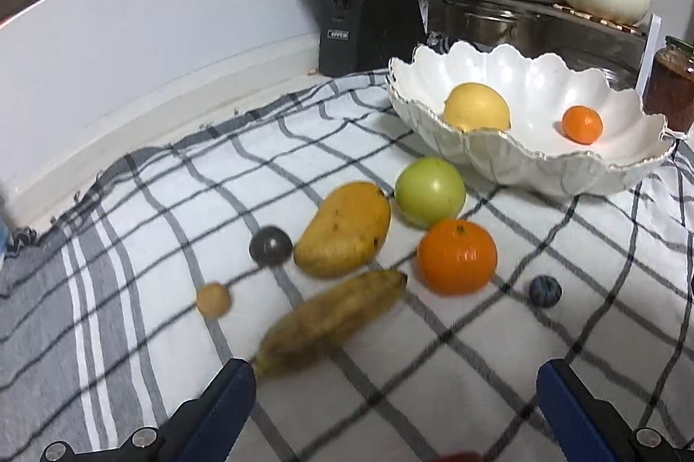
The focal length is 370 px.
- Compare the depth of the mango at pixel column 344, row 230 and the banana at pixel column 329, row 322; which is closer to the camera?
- the banana
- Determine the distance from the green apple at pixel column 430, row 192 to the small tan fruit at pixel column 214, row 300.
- 15 cm
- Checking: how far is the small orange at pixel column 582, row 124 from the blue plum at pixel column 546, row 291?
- 23 cm
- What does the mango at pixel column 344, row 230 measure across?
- 5 cm
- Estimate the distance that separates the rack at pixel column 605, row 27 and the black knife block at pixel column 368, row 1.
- 34 cm
